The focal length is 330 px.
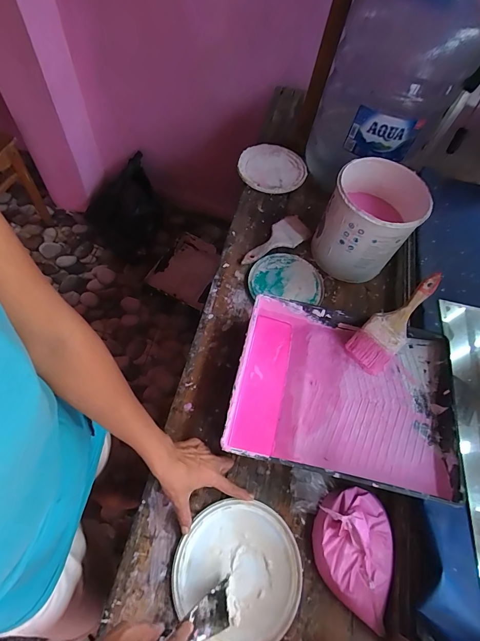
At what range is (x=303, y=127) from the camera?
34.23 inches

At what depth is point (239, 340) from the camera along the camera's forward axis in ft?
2.112

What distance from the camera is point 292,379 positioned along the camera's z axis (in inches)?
23.40

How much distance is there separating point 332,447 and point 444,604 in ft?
0.741

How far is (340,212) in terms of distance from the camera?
63.0 cm

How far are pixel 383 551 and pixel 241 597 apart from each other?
0.212 meters

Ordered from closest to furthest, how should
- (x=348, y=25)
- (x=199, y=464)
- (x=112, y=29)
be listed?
(x=199, y=464) → (x=348, y=25) → (x=112, y=29)

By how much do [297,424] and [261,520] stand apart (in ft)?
0.501

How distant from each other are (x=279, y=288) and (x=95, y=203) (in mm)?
1170

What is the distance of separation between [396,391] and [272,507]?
28.1cm

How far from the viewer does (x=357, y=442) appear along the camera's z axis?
53.2cm

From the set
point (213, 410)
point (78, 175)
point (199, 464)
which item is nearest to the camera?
point (199, 464)

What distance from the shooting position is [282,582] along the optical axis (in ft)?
1.549

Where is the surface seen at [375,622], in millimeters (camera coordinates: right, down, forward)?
(185, 413, 456)

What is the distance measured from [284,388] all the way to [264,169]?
61.7cm

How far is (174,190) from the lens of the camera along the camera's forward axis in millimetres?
1701

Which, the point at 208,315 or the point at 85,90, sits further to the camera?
the point at 85,90

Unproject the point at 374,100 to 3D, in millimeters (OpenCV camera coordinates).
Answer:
(283, -462, 701)

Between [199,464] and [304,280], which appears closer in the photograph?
[199,464]

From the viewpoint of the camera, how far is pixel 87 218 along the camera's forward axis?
1589 mm

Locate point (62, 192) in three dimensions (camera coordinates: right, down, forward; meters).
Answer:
(-0.827, -0.593, 1.551)

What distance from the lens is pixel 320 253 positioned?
737 millimetres

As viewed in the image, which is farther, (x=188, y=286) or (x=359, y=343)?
(x=188, y=286)
